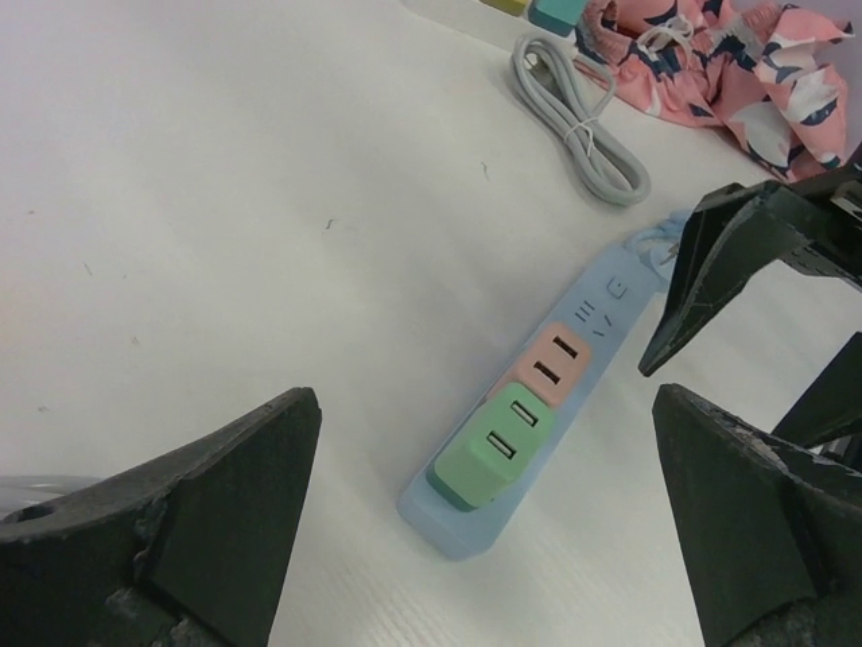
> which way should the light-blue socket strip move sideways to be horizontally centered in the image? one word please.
left
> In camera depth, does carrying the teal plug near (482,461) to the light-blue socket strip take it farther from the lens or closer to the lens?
farther
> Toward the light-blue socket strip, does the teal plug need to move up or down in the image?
up
